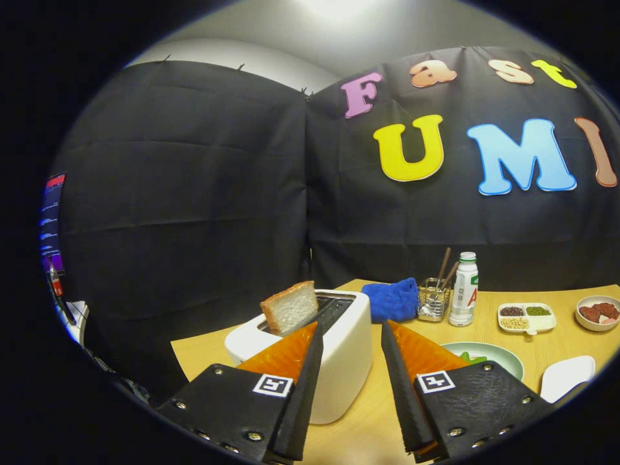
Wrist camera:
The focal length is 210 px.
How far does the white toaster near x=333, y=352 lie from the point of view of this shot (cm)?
16.1 cm

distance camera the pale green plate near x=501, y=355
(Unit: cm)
17.5 cm

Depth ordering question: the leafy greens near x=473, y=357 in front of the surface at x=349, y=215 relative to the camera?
yep

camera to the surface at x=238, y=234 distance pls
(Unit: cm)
92.1 cm

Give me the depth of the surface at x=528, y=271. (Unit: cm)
37.6 cm

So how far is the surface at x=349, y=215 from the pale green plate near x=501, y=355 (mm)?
842 mm

